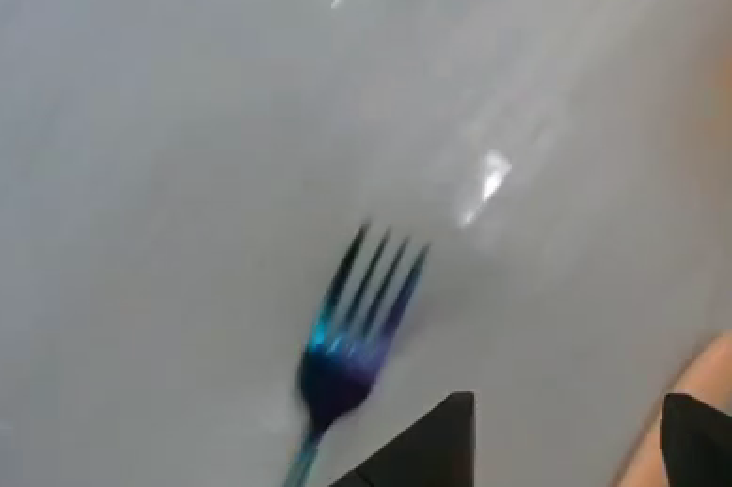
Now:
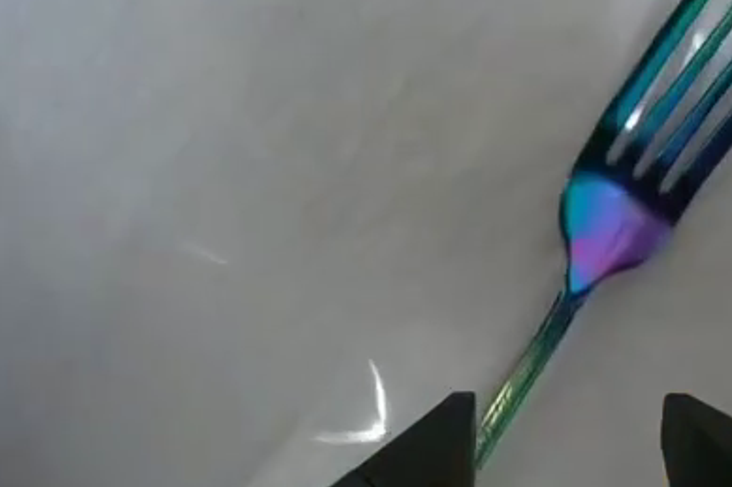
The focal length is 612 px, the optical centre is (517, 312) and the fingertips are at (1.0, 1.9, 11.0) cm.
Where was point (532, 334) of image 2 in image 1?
[294, 461]
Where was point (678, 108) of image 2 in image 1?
[355, 321]
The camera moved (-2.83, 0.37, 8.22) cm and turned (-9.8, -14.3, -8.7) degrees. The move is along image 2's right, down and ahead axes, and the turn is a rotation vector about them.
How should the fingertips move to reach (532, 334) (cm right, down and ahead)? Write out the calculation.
In image 1: (294, 461)
Lens distortion: small
With the camera's turn undone = (294, 461) rotated by (9.8, 14.3, 8.7) degrees = (448, 327)
Parallax in x = 448 - 532 = -84 px
Pixels from centre = 448 - 517 = -69 px
Depth = (focal length * move right - pixels from centre * move ahead) / parallax = (612 * (-2.83) - (-69) * 8.22) / (-84) = (-1731.96 - (-567.18)) / (-84) = -1164.78 / (-84) = 13.9 cm
Right of the camera = (x - centre x) * depth / focal length = (532 - 517) * 13.9 / 612 = 0.3 cm
Down from the camera = (y - centre y) * depth / focal length = (334 - 312) * 13.9 / 612 = 0.5 cm
Offset = (right, down, depth) - fingertips = (0.3, 0.5, 13.9) - (1.0, 1.9, 11.0) = (-0.7, -1.4, 2.9) cm
Between the fingers? no
